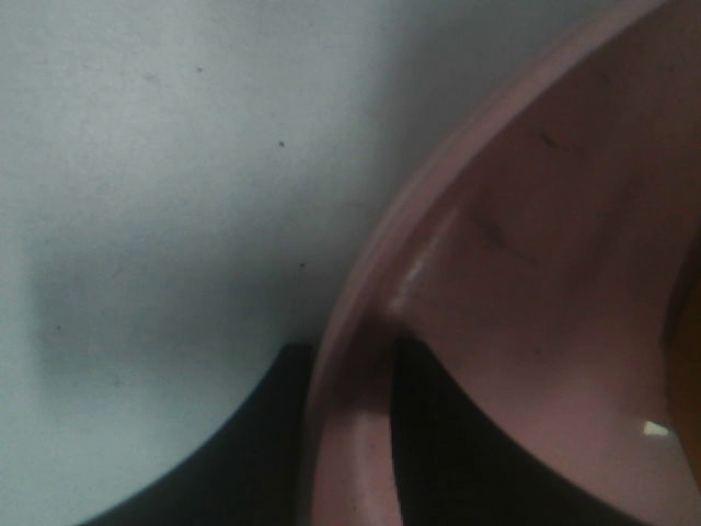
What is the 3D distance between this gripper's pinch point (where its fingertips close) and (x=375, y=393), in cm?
0.6

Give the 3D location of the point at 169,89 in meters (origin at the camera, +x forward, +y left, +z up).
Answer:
(0.092, 0.030, 0.026)

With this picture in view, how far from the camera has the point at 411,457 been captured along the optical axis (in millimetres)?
99

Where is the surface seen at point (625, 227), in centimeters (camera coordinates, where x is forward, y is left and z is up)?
(12.1, -6.0, 0.3)

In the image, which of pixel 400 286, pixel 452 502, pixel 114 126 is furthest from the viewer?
pixel 400 286

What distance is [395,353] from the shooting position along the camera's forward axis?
0.113 meters

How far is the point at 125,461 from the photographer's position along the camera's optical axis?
114 mm

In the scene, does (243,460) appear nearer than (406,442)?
Yes

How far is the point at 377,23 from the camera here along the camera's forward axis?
0.094 m

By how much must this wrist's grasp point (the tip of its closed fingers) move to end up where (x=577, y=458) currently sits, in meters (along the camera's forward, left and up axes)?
(0.017, -0.056, -0.023)

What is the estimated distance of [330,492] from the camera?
0.391 feet

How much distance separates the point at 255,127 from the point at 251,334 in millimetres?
41

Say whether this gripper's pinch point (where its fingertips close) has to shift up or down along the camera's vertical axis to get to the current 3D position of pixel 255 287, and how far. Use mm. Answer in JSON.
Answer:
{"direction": "up", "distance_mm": 22}

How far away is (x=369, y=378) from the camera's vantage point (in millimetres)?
117

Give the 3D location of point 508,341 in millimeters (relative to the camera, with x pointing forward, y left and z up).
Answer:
(125, -36, -23)

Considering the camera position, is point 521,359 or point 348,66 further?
point 521,359

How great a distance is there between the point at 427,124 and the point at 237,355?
5.9cm

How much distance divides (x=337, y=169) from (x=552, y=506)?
6.3cm

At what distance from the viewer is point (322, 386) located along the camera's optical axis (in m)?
0.112

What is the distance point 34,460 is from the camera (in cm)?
10.9

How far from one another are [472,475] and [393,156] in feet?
0.183

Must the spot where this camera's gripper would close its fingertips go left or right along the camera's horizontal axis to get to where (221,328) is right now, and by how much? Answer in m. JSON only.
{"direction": "left", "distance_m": 0.026}

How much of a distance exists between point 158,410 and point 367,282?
1.96 inches

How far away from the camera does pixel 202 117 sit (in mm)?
94

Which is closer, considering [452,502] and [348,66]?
[452,502]

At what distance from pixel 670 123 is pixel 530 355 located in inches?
2.26

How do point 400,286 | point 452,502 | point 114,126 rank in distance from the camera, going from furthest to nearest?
point 400,286 > point 114,126 > point 452,502
